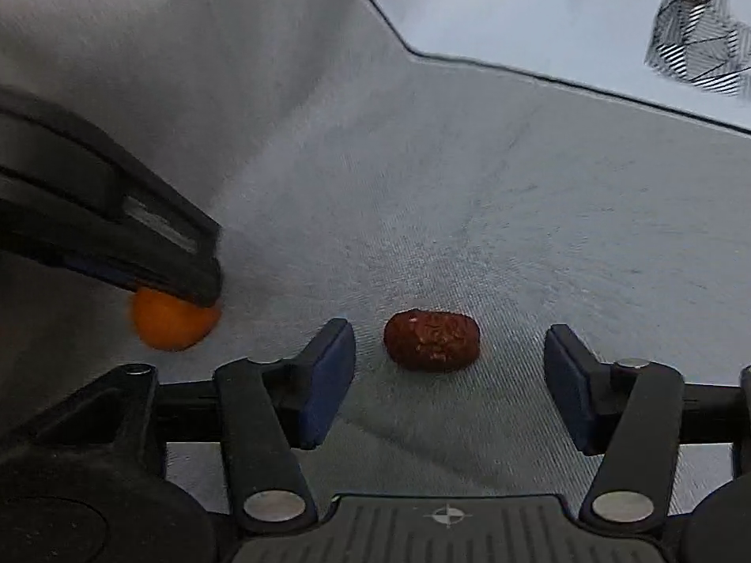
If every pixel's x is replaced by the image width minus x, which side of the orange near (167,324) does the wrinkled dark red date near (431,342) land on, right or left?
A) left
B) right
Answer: A
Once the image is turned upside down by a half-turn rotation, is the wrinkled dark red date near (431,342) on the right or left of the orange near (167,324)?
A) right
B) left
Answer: B
